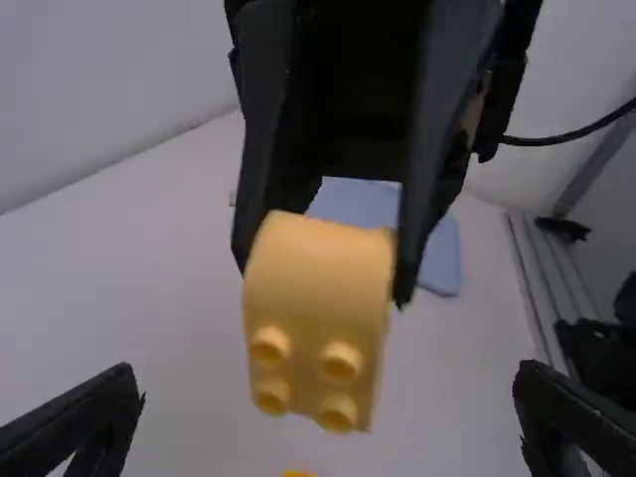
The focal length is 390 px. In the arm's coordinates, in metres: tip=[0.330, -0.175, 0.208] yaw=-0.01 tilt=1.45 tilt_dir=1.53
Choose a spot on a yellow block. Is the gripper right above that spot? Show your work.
Yellow block: at (316, 299)
Going straight down, the gripper lands at: (328, 383)
Gap right in the picture ≈ -0.009 m
Gap up in the picture ≈ -0.001 m
Picture right, in the arm's axes = (cos(yaw), sin(yaw)) = (cos(-0.01), sin(-0.01)) = (1.000, -0.010)
Picture up, in the arm's axes = (-sin(yaw), cos(yaw)) = (0.010, 1.000)
Move = gap right * picture right + gap up * picture up = -0.009 * (1.000, -0.010) + (-0.001) * (0.010, 1.000) = (-0.009, -0.001) m
Goal = tip + move = (0.330, -0.175) + (-0.009, -0.001) = (0.321, -0.176) m
Length of the move = sqrt((-0.009)^2 + (-0.001)^2) = 0.009 m
Lined up (within 0.02 m)? 0.009 < 0.02, so yes
